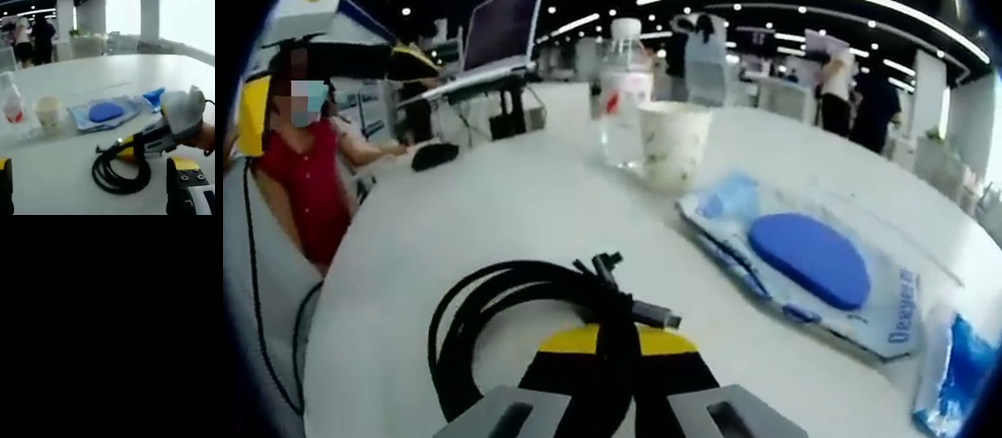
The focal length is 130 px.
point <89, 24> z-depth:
16 ft
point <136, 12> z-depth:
9 ft
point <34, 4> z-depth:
13 ft
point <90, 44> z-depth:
6 ft
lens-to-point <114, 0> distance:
11 ft
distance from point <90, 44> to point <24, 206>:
7 ft
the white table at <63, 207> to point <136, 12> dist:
12 ft
